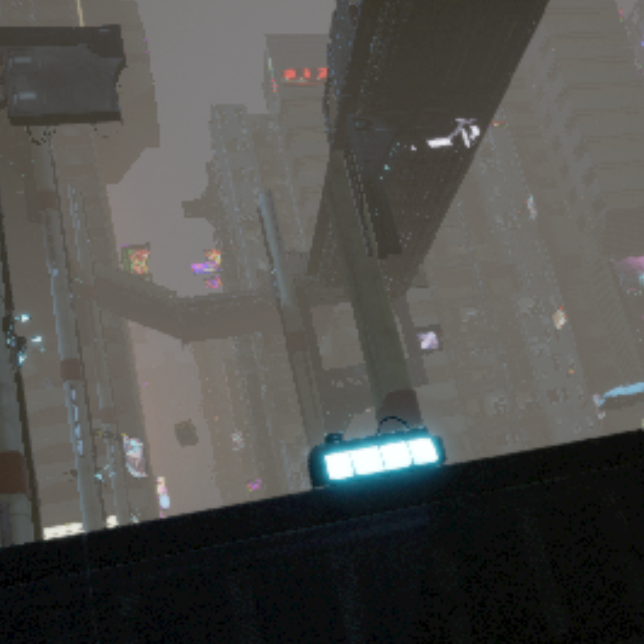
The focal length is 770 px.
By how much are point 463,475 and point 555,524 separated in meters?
0.99

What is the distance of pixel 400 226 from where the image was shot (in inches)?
1232

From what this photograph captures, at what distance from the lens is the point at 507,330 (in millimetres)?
70074

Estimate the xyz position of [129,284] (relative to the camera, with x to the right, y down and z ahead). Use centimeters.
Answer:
(-1365, -222, 5903)

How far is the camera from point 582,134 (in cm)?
7491

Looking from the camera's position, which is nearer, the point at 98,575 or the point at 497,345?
the point at 98,575

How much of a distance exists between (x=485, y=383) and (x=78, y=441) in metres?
39.2

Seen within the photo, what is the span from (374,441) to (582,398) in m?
65.3

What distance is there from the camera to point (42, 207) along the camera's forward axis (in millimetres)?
40563

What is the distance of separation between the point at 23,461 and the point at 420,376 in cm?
2400

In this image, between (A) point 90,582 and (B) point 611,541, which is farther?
(B) point 611,541

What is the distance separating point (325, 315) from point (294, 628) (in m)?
55.5

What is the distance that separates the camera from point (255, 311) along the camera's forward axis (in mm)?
60083

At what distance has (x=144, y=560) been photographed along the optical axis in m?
6.48

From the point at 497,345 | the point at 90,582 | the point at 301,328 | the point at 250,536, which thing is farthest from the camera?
the point at 497,345

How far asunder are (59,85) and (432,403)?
1686 inches

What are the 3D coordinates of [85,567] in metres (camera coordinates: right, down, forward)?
(-1.98, 2.11, 6.55)

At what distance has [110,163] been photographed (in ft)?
270

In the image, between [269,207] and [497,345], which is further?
[497,345]

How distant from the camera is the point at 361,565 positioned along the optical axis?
21.8 ft

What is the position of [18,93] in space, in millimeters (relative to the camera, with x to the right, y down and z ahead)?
(-9076, -6679, 26094)

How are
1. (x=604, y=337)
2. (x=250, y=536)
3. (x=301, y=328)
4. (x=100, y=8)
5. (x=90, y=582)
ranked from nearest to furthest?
(x=90, y=582) → (x=250, y=536) → (x=301, y=328) → (x=604, y=337) → (x=100, y=8)

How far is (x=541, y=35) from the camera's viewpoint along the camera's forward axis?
80.8 meters
